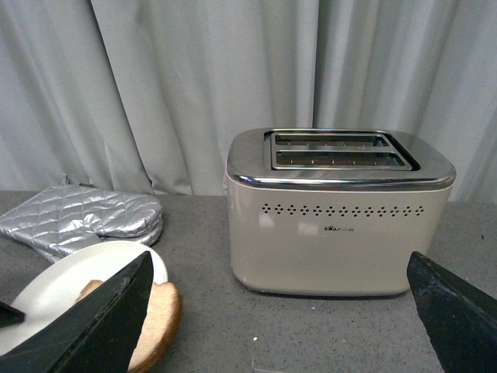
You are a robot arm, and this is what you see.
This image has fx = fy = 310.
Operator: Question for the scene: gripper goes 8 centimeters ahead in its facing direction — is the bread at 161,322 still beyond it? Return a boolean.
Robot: true
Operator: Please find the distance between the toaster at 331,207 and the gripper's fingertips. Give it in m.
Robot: 0.233 meters
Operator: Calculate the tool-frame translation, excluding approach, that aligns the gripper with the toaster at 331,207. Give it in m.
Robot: right by 0.077 meters / down by 0.106 meters
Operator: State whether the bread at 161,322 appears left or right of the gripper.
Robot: left
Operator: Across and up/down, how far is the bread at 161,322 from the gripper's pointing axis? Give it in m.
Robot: left by 0.095 meters / down by 0.197 meters
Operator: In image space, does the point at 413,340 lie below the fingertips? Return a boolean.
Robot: true
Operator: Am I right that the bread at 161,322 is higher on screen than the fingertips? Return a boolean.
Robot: false
